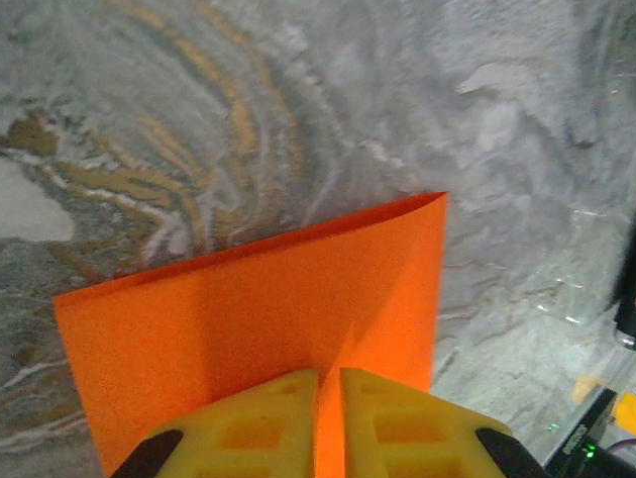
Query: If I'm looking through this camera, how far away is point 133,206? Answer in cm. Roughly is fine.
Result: Depth: 6 centimetres.
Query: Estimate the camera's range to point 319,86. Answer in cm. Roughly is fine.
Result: Roughly 8 centimetres.
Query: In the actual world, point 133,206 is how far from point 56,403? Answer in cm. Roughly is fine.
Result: Roughly 4 centimetres in a straight line.
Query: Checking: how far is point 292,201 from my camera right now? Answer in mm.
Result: 84 millimetres.
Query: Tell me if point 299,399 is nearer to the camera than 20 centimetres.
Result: yes
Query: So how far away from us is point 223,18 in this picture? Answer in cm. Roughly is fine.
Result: That's 6 centimetres.
